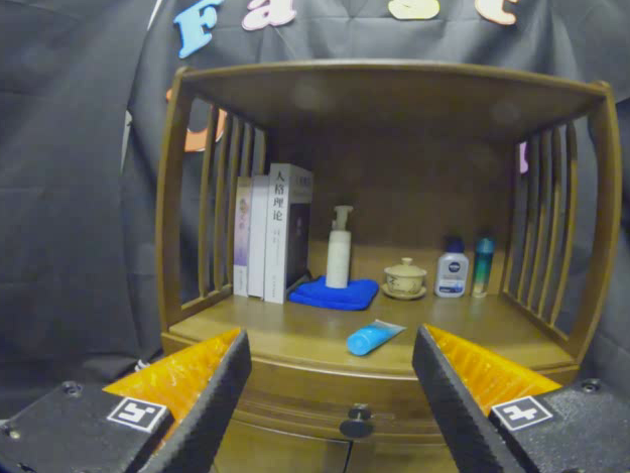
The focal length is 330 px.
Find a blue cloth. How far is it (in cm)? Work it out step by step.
Location: (352, 298)
Edge pixels: (291, 292), (374, 295)
Size in the image = sqrt((374 - 291)^2 + (295 - 292)^2) = 83 px
Physical size: about 14.7 cm
Depth = focal length * physical size / size in the image = 330 * 14.7 / 83 = 58.4 cm
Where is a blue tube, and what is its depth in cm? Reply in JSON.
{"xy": [370, 335], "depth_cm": 36.1}
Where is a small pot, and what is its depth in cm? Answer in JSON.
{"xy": [405, 277], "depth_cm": 57.4}
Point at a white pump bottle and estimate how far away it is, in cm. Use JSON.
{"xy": [339, 239], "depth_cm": 63.0}
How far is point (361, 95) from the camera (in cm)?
42.0
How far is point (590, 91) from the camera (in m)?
0.275
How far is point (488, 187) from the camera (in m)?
0.617
